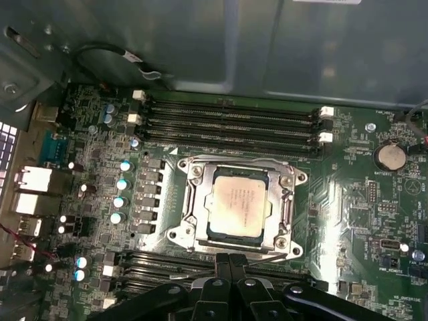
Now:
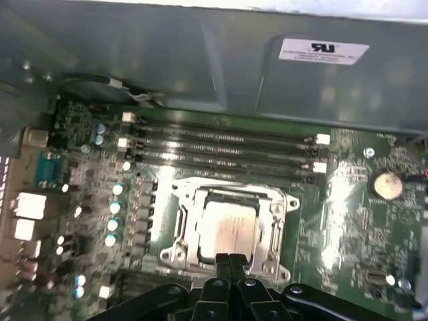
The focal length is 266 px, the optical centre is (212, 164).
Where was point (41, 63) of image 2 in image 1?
[62, 28]
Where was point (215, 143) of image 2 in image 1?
[223, 121]
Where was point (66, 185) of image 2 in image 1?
[72, 163]
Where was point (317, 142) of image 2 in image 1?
[322, 114]
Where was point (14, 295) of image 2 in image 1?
[8, 279]
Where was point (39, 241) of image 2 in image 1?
[40, 220]
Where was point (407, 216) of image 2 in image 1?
[413, 187]
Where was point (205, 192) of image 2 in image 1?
[214, 167]
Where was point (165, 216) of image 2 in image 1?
[173, 193]
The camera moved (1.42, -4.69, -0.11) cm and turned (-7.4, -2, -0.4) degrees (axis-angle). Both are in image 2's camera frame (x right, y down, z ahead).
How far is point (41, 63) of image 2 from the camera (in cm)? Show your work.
In image 1: (62, 28)
Lens distortion: small
With the camera's turn undone = (62, 28) rotated by (7.4, 2, 0.4) degrees = (64, -16)
Shift in y = -16 - 63 = -79 px
Pixels from centre = -16 - 164 = -180 px
Depth = (focal length × move down - pixels from centre × move ahead) / shift = (266 × (-4.69) - (-180) × (-0.11)) / (-79) = (-1247.54 - 19.8) / (-79) = -1267.34 / (-79) = 16.0 cm
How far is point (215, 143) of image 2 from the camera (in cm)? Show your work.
In image 1: (223, 121)
Lens distortion: small
With the camera's turn undone = (223, 121) rotated by (7.4, 2, 0.4) degrees = (233, 85)
Shift in y = 85 - 143 = -58 px
Pixels from centre = 85 - 164 = -79 px
Depth = (focal length × move down - pixels from centre × move ahead) / shift = (266 × (-4.69) - (-79) × (-0.11)) / (-58) = (-1247.54 - 8.69) / (-58) = -1256.23 / (-58) = 21.7 cm
